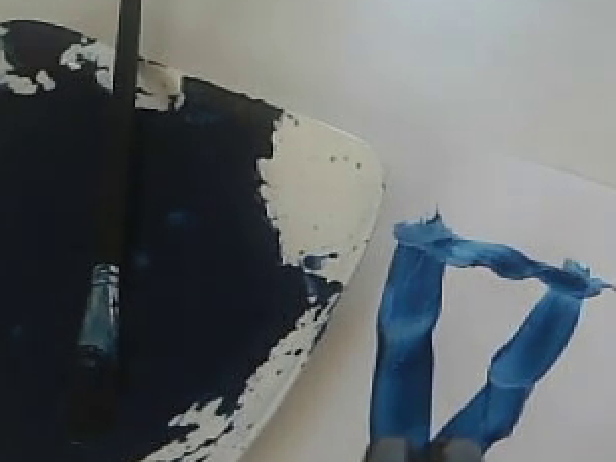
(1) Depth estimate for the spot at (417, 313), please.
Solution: It's about 42.3 centimetres away.
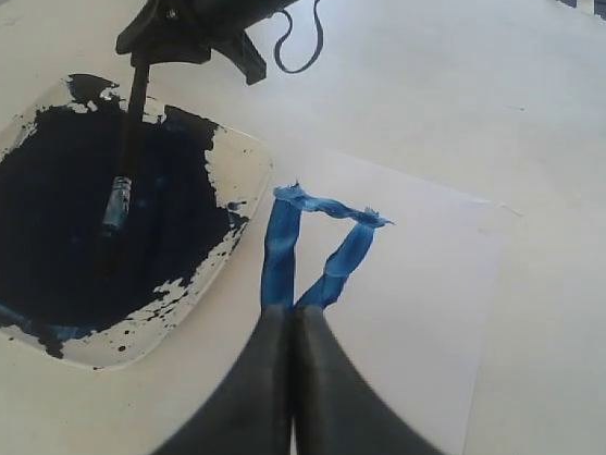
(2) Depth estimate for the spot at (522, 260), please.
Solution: It's about 43.5 centimetres away.
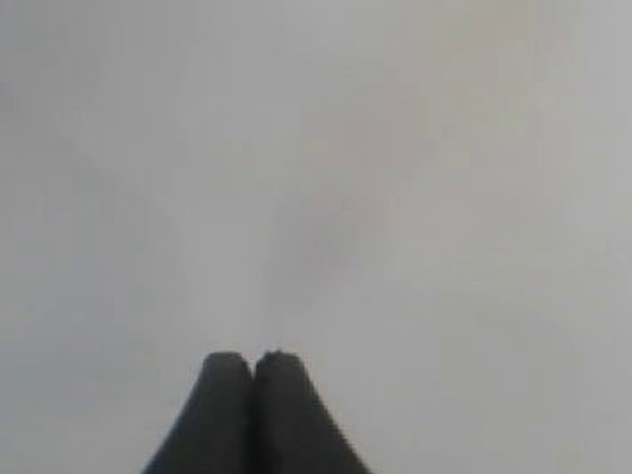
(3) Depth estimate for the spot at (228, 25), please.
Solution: It's about 14.6 centimetres away.
